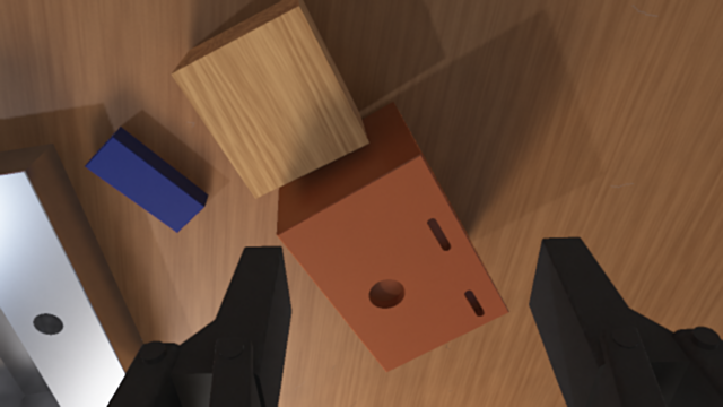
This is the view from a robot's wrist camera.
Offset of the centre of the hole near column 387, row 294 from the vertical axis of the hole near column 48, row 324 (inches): 7.1
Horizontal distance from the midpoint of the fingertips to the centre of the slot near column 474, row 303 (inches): 4.0
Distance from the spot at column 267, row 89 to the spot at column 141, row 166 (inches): 3.4
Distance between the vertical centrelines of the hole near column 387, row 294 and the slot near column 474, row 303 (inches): 1.8
